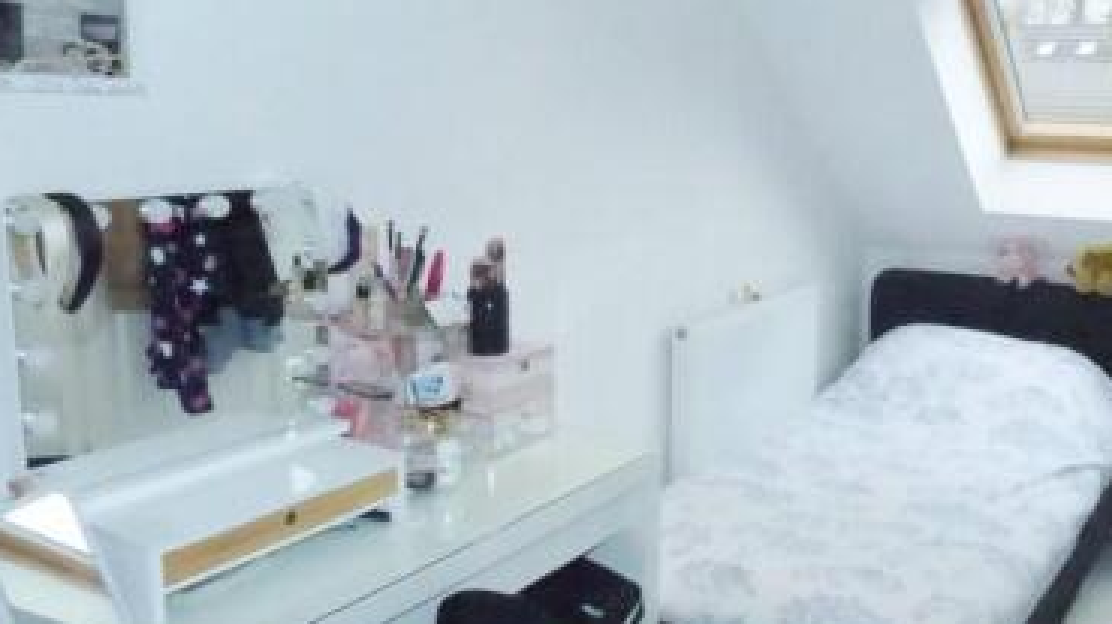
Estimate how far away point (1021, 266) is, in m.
3.53
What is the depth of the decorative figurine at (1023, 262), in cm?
360.3
